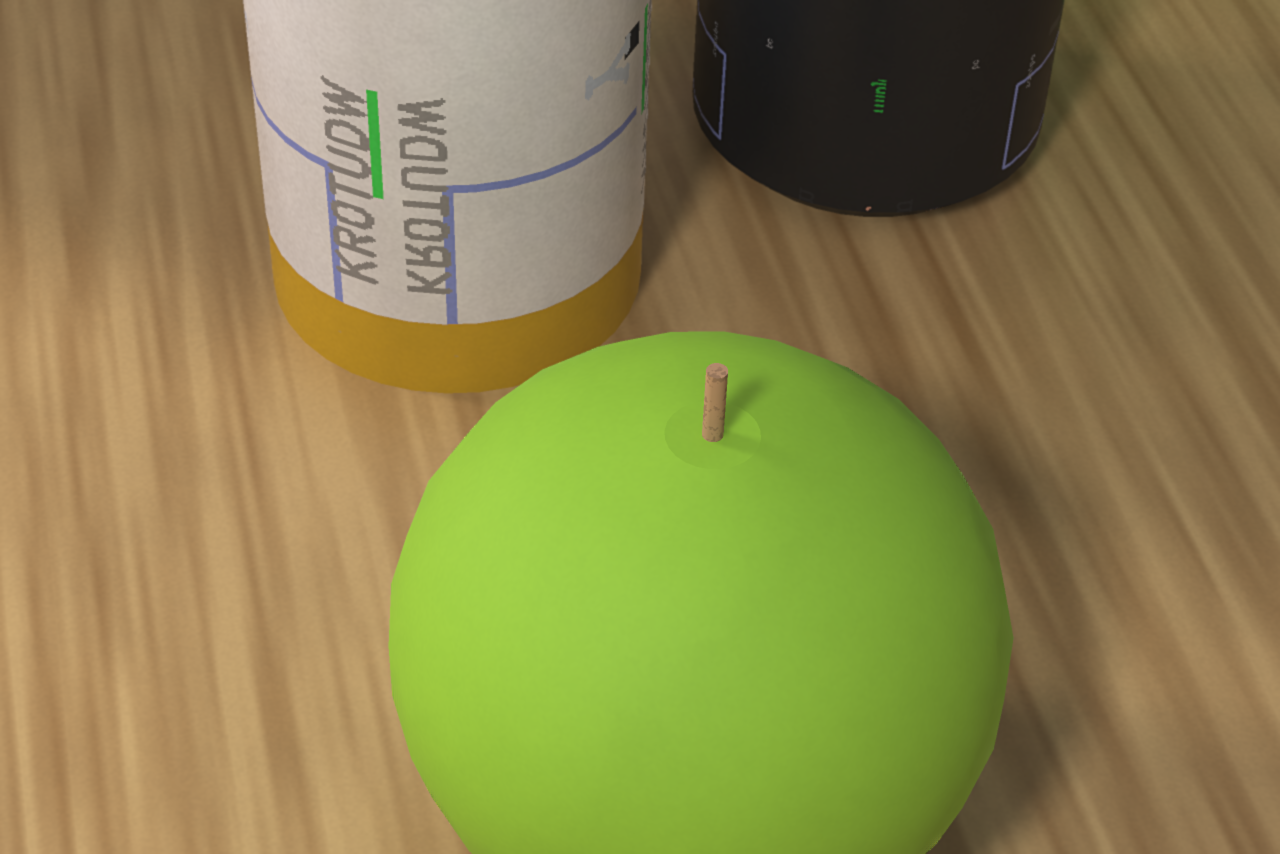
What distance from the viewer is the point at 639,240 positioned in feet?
1.304

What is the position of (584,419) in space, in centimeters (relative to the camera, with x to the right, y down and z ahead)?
(-0.7, -0.1, 28.5)

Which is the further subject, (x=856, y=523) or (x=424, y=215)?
(x=424, y=215)

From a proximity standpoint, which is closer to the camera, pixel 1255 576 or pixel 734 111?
pixel 1255 576

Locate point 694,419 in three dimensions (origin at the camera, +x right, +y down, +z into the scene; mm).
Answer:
(6, -1, 283)

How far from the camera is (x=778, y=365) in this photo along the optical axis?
0.293 m

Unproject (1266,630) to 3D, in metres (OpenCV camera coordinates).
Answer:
(0.092, 0.030, 0.357)

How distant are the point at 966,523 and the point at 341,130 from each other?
11.8 centimetres

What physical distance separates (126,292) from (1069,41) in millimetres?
183

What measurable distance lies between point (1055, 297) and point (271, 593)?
5.57 inches

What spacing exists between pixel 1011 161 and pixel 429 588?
171 millimetres

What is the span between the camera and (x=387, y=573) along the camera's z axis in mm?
360

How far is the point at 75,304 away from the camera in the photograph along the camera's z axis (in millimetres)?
400

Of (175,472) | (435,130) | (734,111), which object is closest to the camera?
(435,130)

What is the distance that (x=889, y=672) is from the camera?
0.273 metres

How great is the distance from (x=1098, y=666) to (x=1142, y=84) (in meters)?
0.142

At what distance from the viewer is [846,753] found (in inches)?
10.73

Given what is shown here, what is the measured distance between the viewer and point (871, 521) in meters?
0.278

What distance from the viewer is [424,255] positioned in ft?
1.204

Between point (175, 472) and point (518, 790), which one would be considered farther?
point (175, 472)

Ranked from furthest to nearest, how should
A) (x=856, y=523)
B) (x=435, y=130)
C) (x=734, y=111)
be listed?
1. (x=734, y=111)
2. (x=435, y=130)
3. (x=856, y=523)

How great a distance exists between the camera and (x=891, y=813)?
0.280 metres

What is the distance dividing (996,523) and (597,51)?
0.307 ft
